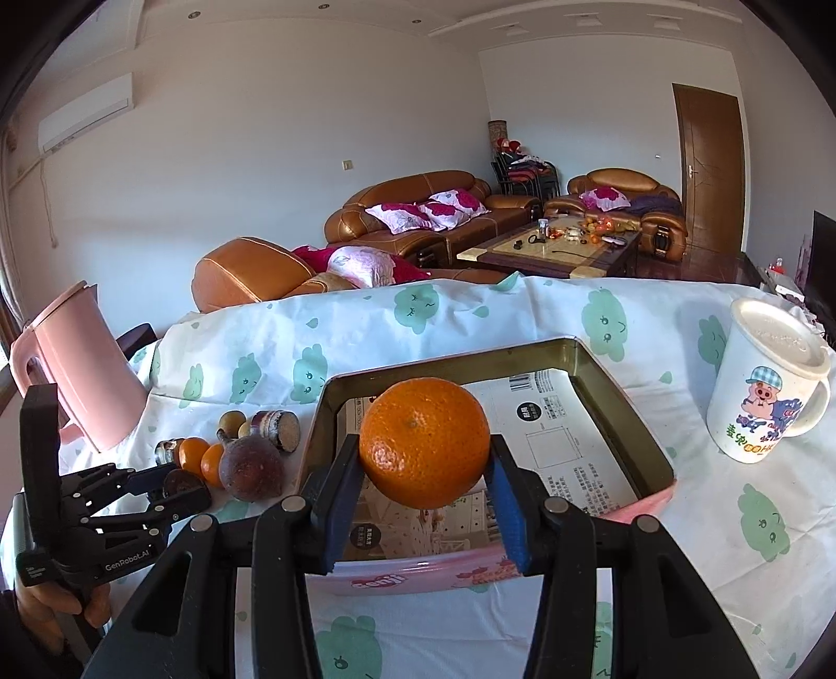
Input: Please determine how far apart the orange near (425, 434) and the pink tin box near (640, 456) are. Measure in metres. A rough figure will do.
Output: 0.15
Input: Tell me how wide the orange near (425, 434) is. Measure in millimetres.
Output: 44
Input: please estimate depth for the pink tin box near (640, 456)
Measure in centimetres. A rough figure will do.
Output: 15
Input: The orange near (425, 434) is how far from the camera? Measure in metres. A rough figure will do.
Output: 0.10
